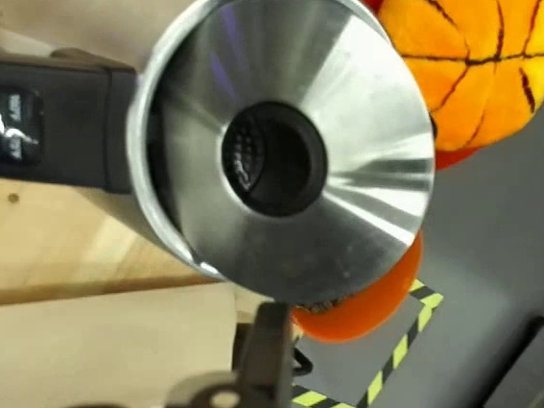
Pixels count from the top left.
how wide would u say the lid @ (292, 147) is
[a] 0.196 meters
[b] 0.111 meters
[b]
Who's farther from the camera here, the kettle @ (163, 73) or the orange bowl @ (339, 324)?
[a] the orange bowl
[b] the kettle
[a]
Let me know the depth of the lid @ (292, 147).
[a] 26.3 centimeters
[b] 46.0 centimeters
[a]
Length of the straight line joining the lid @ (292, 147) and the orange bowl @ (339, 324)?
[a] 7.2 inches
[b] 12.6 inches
[b]
